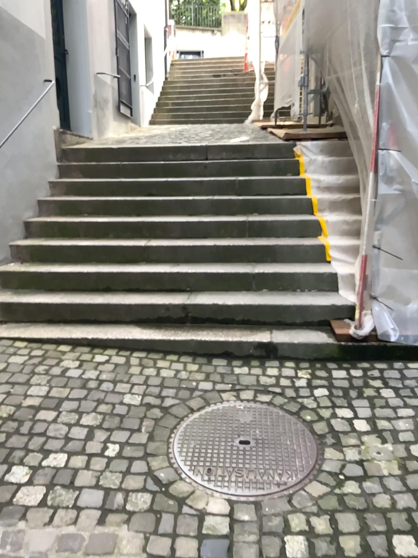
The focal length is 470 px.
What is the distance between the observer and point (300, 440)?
2.27 metres

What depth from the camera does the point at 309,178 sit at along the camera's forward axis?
4.63 metres

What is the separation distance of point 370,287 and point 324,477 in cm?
157

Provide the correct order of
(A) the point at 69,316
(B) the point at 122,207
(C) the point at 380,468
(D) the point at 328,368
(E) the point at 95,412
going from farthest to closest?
(B) the point at 122,207
(A) the point at 69,316
(D) the point at 328,368
(E) the point at 95,412
(C) the point at 380,468

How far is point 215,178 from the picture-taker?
15.9 ft

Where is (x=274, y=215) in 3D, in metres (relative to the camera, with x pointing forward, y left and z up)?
(4.32, -0.61, 0.53)

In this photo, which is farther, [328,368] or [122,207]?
[122,207]

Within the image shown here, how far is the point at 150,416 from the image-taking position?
96.5 inches

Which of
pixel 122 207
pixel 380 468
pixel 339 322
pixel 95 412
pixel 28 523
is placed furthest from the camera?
pixel 122 207

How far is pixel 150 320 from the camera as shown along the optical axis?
338cm

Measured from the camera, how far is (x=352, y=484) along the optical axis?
6.42 ft

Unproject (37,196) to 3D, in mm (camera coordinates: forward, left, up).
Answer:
(4566, 1671, 748)

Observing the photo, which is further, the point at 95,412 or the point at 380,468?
the point at 95,412

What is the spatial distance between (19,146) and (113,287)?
1659mm

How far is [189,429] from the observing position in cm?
236

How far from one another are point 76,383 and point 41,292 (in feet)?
3.96

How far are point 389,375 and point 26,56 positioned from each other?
4094mm

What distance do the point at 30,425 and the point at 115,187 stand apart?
2.97m

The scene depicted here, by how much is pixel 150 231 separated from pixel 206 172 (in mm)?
1107

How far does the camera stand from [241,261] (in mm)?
3822

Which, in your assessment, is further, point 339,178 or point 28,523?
point 339,178

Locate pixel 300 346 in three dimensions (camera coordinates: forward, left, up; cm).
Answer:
(309, -61, -49)

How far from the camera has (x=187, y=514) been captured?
72.0 inches
